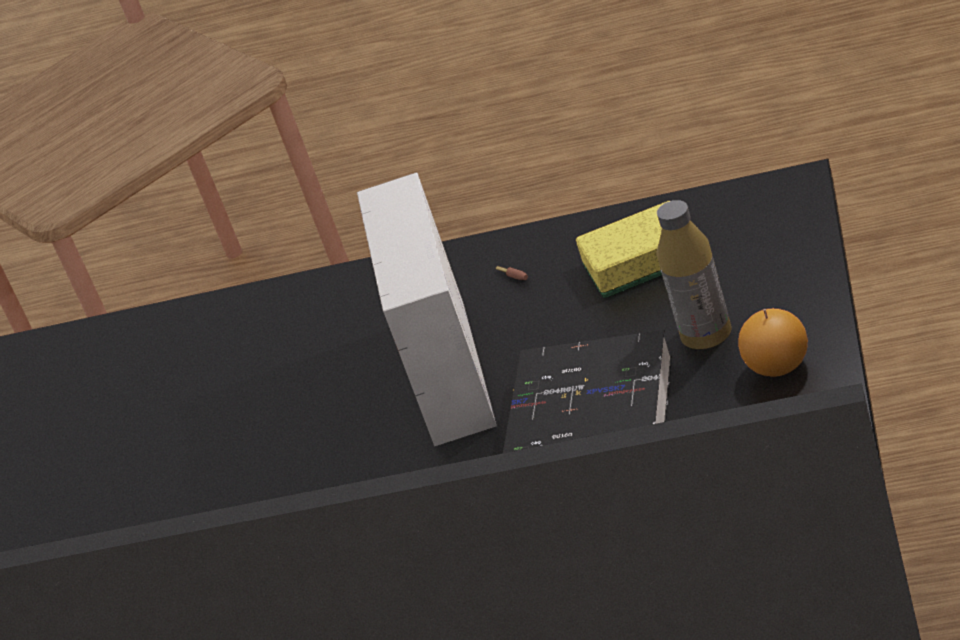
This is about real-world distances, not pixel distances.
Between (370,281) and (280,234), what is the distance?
1363mm

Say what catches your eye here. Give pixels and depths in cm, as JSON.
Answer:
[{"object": "box", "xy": [425, 310], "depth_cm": 214.5}]

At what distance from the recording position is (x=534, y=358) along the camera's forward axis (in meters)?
2.247

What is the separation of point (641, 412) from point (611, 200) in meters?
1.534

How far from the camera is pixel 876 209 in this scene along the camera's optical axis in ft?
11.252

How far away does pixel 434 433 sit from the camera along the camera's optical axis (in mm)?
2226

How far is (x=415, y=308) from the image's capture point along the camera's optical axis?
2142 millimetres

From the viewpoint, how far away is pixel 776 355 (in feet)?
7.020

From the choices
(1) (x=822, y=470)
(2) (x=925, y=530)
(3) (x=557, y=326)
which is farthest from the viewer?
(2) (x=925, y=530)

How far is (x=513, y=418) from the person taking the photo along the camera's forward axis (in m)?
2.181

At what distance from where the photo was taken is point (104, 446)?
238.8 centimetres

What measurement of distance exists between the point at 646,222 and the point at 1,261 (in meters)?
1.931

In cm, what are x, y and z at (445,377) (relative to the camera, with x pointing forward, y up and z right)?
(219.1, -5.5, -3.3)

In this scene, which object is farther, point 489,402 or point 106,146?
point 106,146

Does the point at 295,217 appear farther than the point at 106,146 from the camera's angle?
Yes

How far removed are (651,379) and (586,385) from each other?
0.210ft

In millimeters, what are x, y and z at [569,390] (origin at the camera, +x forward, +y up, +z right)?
(2191, -67, 85)

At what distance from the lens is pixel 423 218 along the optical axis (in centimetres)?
224.4
